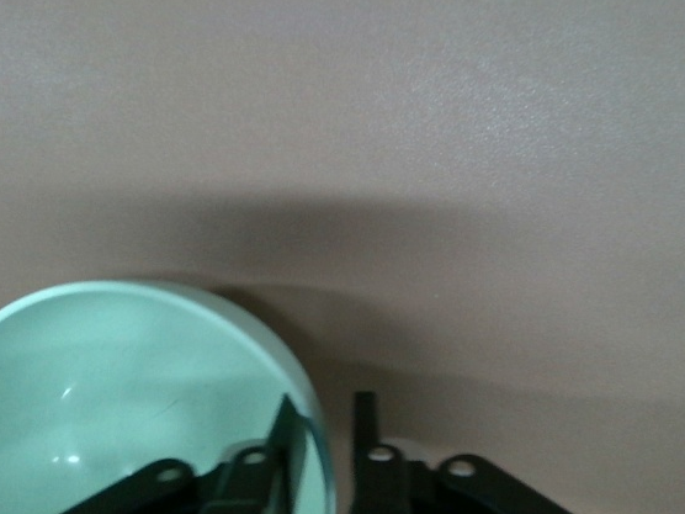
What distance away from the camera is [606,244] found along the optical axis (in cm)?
17.2

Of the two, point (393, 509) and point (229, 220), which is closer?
point (393, 509)

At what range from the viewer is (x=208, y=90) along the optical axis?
18.1cm

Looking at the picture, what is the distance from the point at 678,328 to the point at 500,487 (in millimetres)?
118

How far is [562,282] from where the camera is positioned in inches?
6.94

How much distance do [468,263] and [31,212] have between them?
0.586 feet

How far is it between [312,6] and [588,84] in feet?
0.338

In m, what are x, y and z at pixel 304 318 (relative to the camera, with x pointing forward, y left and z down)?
(0.192, 0.015, 0.024)

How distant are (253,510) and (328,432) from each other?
109 millimetres

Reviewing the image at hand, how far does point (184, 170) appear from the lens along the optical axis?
0.618ft

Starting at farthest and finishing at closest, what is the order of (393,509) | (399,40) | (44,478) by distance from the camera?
(44,478), (399,40), (393,509)

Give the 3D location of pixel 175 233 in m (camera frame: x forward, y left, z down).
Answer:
(0.193, 0.067, -0.009)

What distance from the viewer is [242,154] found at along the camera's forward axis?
18.4cm

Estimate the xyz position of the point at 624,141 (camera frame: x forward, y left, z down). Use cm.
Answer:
(16.5, -10.1, -4.2)

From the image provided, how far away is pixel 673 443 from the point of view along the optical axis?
182mm

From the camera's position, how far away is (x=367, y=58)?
17.2 centimetres

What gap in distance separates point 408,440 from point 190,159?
0.468ft

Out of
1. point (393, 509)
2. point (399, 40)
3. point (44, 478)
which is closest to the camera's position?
point (393, 509)

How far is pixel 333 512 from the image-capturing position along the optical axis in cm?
15.3

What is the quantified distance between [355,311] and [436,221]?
0.156 feet

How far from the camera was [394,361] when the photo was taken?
0.625 feet

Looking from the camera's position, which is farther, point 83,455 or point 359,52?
point 83,455

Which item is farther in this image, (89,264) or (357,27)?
(89,264)
